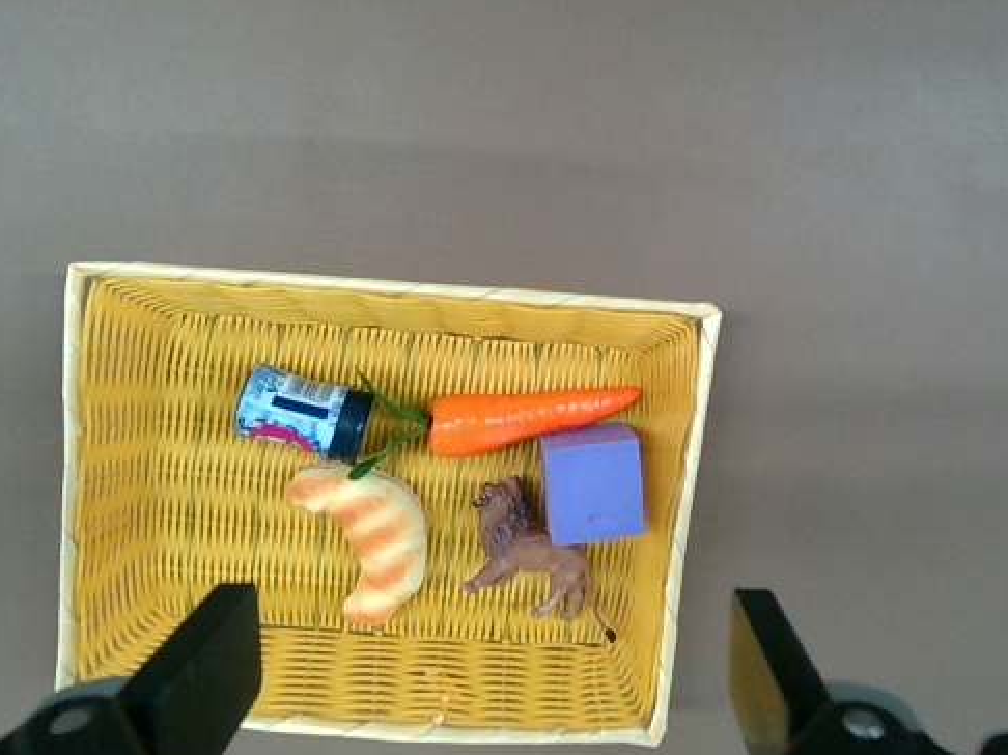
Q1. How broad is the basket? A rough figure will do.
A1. 37 cm

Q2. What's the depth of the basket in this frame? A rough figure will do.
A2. 55 cm

